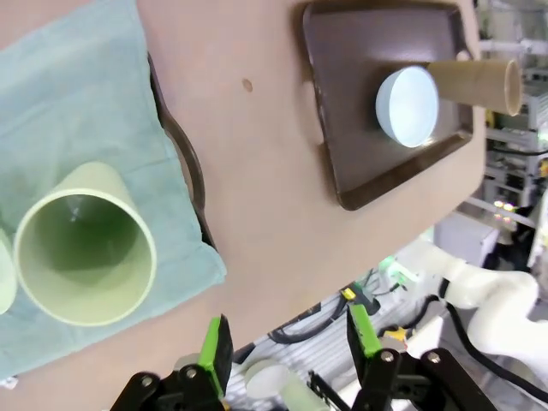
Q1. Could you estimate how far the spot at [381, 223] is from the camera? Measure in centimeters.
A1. ~52 cm

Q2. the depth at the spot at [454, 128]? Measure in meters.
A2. ~0.54 m

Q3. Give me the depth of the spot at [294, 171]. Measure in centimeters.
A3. ~40 cm

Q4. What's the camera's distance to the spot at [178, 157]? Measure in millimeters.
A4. ~319 mm

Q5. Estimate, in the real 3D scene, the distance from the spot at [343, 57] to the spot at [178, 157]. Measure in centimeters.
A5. ~25 cm

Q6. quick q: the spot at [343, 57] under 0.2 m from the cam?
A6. no

